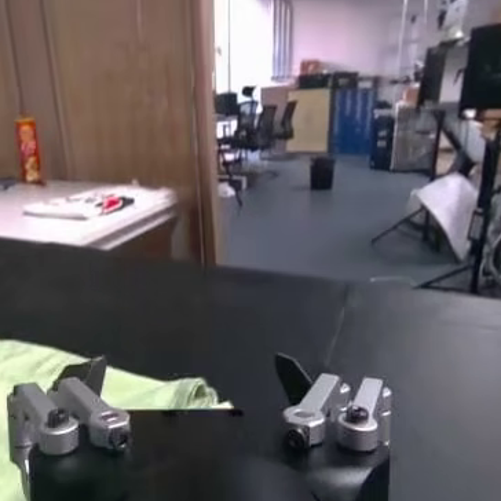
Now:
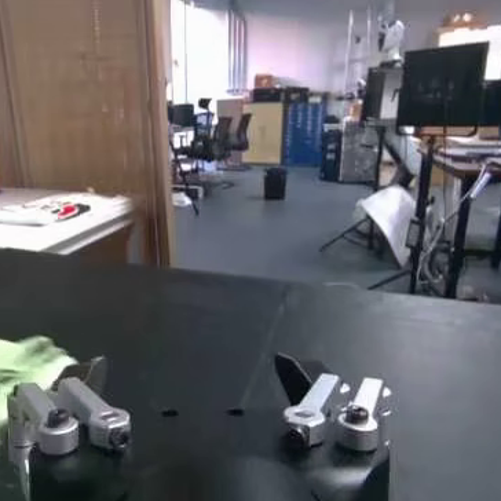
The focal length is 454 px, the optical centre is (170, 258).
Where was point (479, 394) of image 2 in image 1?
out of view
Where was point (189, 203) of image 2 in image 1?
[232, 194]
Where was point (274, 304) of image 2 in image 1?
[333, 307]
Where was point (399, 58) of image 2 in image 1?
[462, 36]
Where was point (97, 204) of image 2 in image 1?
[140, 197]
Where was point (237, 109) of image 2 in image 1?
[282, 96]
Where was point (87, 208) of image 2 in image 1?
[131, 201]
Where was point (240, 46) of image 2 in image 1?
[285, 31]
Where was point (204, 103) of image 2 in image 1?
[248, 92]
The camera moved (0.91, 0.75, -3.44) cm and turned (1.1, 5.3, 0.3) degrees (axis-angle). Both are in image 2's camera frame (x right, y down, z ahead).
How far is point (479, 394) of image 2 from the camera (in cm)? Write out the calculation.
In image 1: out of view, so can't triangulate
Depth ~ 38.3 cm
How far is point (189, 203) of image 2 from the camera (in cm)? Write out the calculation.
In image 1: (232, 194)
Lens distortion: small
Corrected for the turn = (232, 194) rotated by (-1.1, -5.3, -0.3) degrees = (189, 203)
Parallax in x = 189 - 189 = 0 px, too small to triangulate
Depth ~ 502.8 cm
